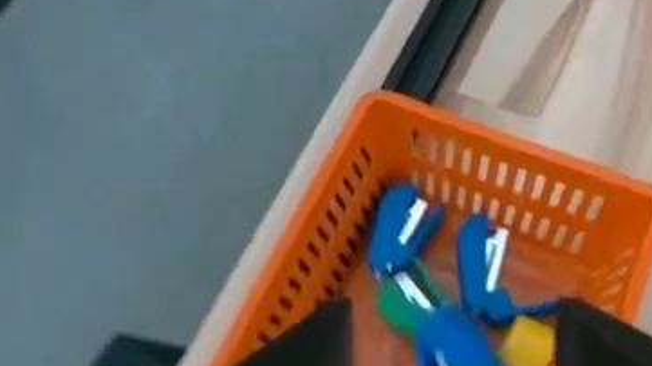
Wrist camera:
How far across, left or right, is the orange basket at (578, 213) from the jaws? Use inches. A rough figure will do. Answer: right 2 inches
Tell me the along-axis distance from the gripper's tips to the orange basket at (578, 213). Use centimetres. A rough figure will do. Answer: roughly 11 centimetres
